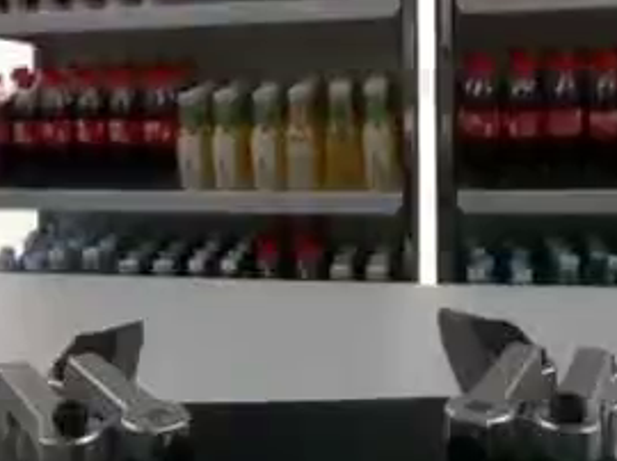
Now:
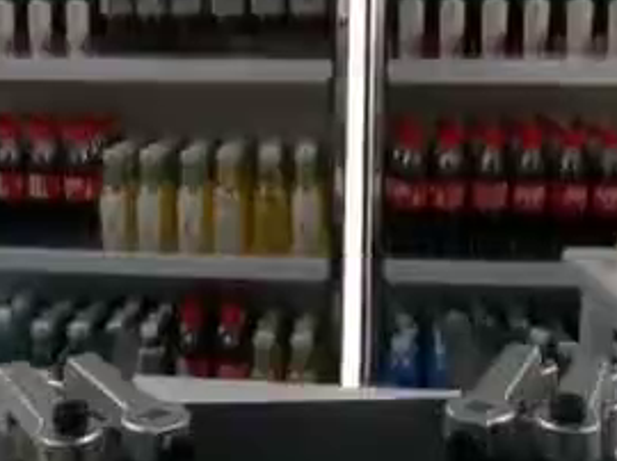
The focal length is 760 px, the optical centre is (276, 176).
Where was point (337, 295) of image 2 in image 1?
[411, 228]
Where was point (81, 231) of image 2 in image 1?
[161, 173]
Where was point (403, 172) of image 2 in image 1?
[475, 103]
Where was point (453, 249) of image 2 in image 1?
[528, 178]
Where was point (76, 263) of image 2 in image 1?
[157, 204]
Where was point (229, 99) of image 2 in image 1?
[300, 41]
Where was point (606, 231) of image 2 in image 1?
out of view
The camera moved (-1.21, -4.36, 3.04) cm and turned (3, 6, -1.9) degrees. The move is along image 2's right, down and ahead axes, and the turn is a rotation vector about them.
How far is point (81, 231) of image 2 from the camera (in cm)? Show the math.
Match in image 1: (161, 173)
Lens distortion: small
Corrected for the turn = (161, 173) rotated by (-3, -6, 1.9) degrees = (77, 208)
Disparity in y = 208 - 231 = -23 px
Pixels from centre = 208 - 176 = 32 px
Depth = (focal length * move down - pixels from centre * move ahead) / disparity = (760 * (-4.36) - 32 * 3.04) / (-23) = (-3313.6 - 97.28) / (-23) = -3410.88 / (-23) = 148.3 cm
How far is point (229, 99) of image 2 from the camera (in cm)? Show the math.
Match in image 1: (300, 41)
Lens distortion: small
Corrected for the turn = (300, 41) rotated by (-3, -6, 1.9) degrees = (224, 81)
Disparity in y = 81 - 99 = -18 px
Pixels from centre = 81 - 176 = -95 px
Depth = (focal length * move down - pixels from centre * move ahead) / disparity = (760 * (-4.36) - (-95) * 3.04) / (-18) = (-3313.6 - (-288.8)) / (-18) = -3024.8 / (-18) = 168.0 cm
